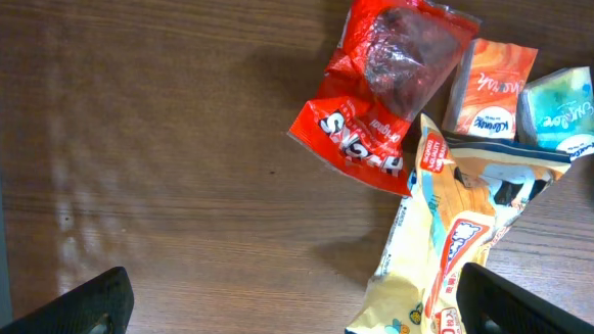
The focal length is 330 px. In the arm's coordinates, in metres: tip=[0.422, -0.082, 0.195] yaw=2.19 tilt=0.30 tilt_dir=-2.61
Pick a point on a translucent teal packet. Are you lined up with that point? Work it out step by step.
Translucent teal packet: at (556, 113)
Spot straight below the gripper: (290, 168)
Error right in the image ≈ 0.217 m
Error up in the image ≈ 0.050 m
Image right, in the arm's axes = (cos(yaw), sin(yaw)) = (cos(2.19), sin(2.19)) = (-0.580, 0.814)
Image up, in the arm's axes = (-sin(yaw), cos(yaw)) = (-0.814, -0.580)
Move = error right × image right + error up × image up = 0.217 × (-0.580, 0.814) + 0.050 × (-0.814, -0.580) = (-0.167, 0.148) m
New position = tip + move = (0.422, -0.082) + (-0.167, 0.148) = (0.255, 0.066) m
Length of the move = √((-0.167)² + 0.148²) = 0.223 m
Lined up (within 0.02 m)? 0.223 ≥ 0.02, so no
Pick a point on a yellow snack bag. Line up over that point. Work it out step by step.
Yellow snack bag: at (476, 180)
Spot straight below the gripper: (290, 168)
Error right in the image ≈ 0.135 m
Error up in the image ≈ 0.002 m
Image right, in the arm's axes = (cos(yaw), sin(yaw)) = (cos(2.19), sin(2.19)) = (-0.580, 0.814)
Image up, in the arm's axes = (-sin(yaw), cos(yaw)) = (-0.814, -0.580)
Move = error right × image right + error up × image up = 0.135 × (-0.580, 0.814) + 0.002 × (-0.814, -0.580) = (-0.080, 0.109) m
New position = tip + move = (0.422, -0.082) + (-0.080, 0.109) = (0.342, 0.027) m
Length of the move = √((-0.080)² + 0.109²) = 0.135 m
Already lined up (within 0.02 m)? 0.135 ≥ 0.02, so no
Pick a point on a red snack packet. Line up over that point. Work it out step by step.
Red snack packet: at (406, 38)
Spot straight below the gripper: (290, 168)
Error right in the image ≈ 0.083 m
Error up in the image ≈ 0.103 m
Image right, in the arm's axes = (cos(yaw), sin(yaw)) = (cos(2.19), sin(2.19)) = (-0.580, 0.814)
Image up, in the arm's axes = (-sin(yaw), cos(yaw)) = (-0.814, -0.580)
Move = error right × image right + error up × image up = 0.083 × (-0.580, 0.814) + 0.103 × (-0.814, -0.580) = (-0.132, 0.008) m
New position = tip + move = (0.422, -0.082) + (-0.132, 0.008) = (0.290, -0.074) m
Length of the move = √((-0.132)² + 0.008²) = 0.132 m
Already lined up (within 0.02 m)? 0.132 ≥ 0.02, so no
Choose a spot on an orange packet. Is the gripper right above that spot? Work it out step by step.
Orange packet: at (495, 66)
Spot straight below the gripper: (290, 168)
Error right in the image ≈ 0.156 m
Error up in the image ≈ 0.085 m
Image right, in the arm's axes = (cos(yaw), sin(yaw)) = (cos(2.19), sin(2.19)) = (-0.580, 0.814)
Image up, in the arm's axes = (-sin(yaw), cos(yaw)) = (-0.814, -0.580)
Move = error right × image right + error up × image up = 0.156 × (-0.580, 0.814) + 0.085 × (-0.814, -0.580) = (-0.160, 0.078) m
New position = tip + move = (0.422, -0.082) + (-0.160, 0.078) = (0.262, -0.004) m
Length of the move = √((-0.160)² + 0.078²) = 0.178 m
Lined up (within 0.02 m)? 0.178 ≥ 0.02, so no
